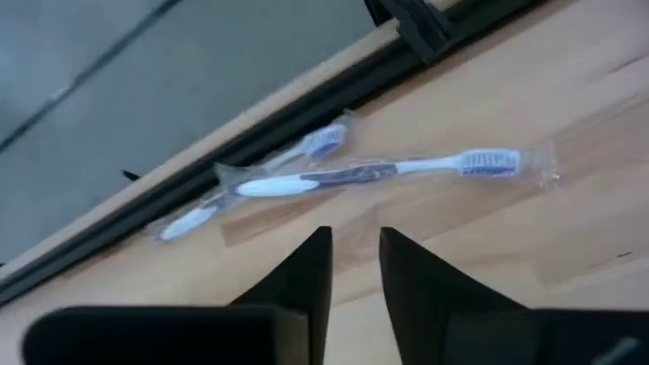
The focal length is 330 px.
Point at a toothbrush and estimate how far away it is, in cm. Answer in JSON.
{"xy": [490, 162], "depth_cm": 17.9}
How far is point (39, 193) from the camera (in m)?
1.931
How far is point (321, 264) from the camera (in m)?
0.077
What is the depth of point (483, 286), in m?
0.066
